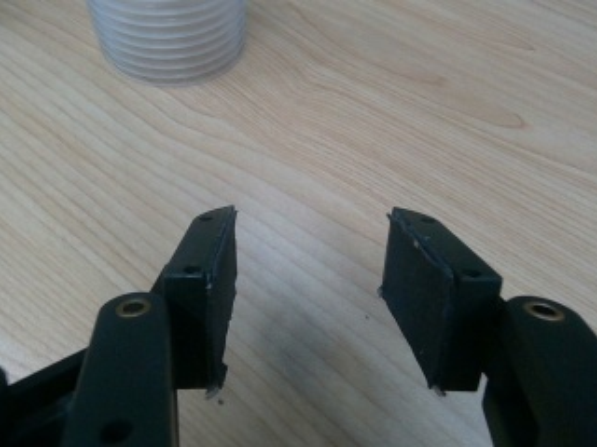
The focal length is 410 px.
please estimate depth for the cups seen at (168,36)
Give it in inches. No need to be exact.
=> 6 in
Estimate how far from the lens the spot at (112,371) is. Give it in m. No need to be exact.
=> 0.05 m
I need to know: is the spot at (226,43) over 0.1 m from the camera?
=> yes
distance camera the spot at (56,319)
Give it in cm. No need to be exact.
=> 12 cm
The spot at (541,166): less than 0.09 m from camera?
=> no
